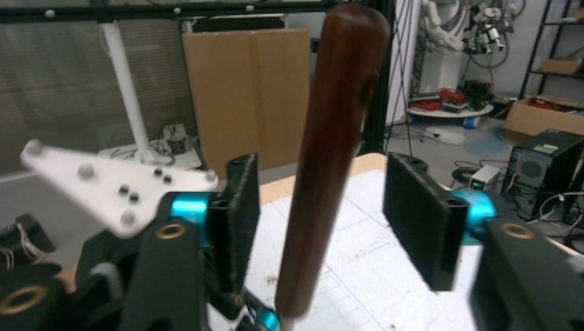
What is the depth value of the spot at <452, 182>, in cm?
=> 188.6 centimeters.
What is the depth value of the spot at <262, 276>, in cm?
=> 40.5 centimeters.
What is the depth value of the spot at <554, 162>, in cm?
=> 135.0 centimeters.
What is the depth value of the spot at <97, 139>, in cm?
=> 228.8 centimeters.
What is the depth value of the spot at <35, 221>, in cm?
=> 136.7 centimeters.
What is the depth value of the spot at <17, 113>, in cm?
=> 200.2 centimeters.
